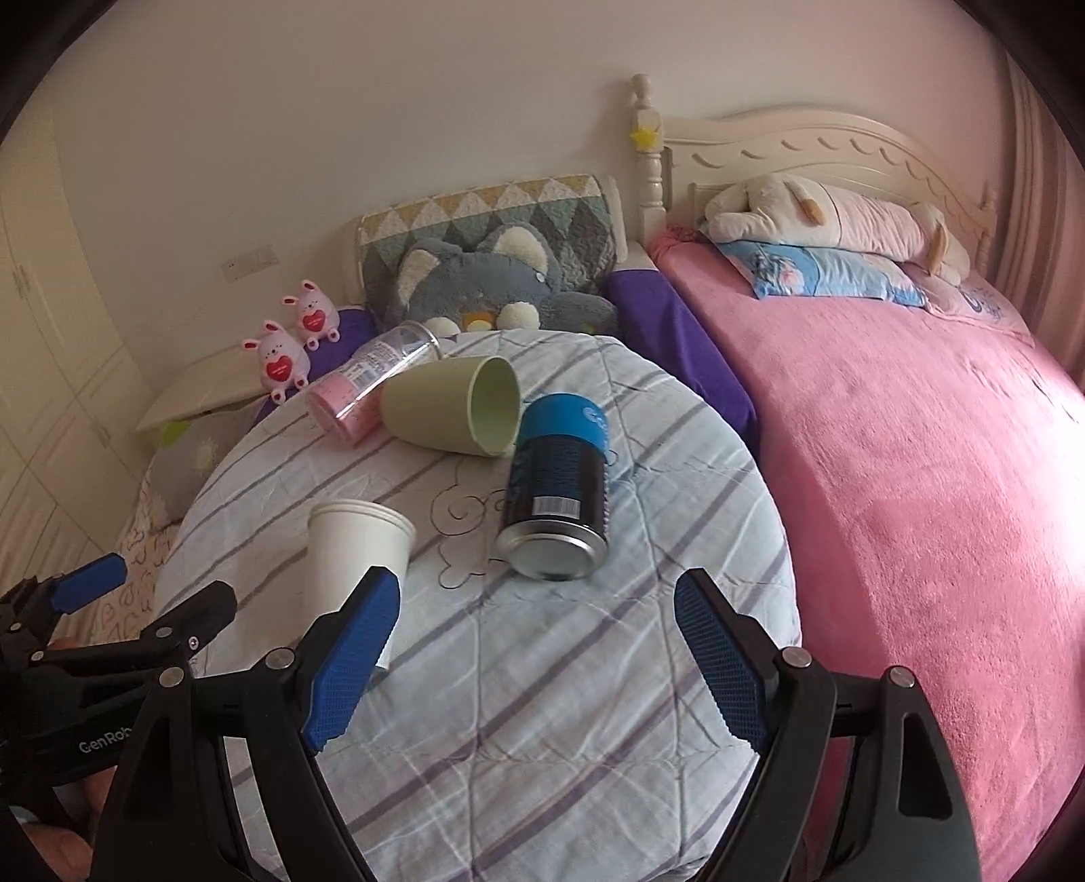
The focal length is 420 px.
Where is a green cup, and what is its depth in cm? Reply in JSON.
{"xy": [458, 406], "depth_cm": 29.4}
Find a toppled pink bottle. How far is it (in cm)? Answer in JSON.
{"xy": [344, 399], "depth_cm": 34.2}
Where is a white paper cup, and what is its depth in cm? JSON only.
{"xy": [352, 534], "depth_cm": 22.7}
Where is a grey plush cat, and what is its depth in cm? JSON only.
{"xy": [506, 283], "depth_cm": 88.1}
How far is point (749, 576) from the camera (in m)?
0.235
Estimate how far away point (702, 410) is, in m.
0.351
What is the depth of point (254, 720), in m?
0.053
